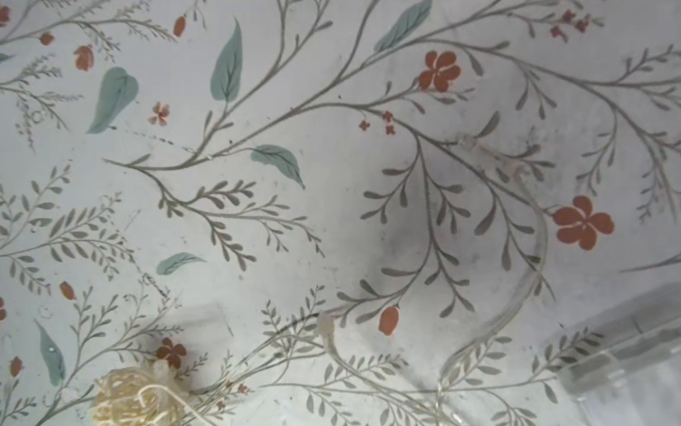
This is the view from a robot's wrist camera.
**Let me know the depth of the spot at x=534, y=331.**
14.6 centimeters

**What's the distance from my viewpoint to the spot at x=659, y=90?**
13.9 centimeters

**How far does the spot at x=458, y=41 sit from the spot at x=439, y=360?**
11.8 centimeters

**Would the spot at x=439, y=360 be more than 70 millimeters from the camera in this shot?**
yep

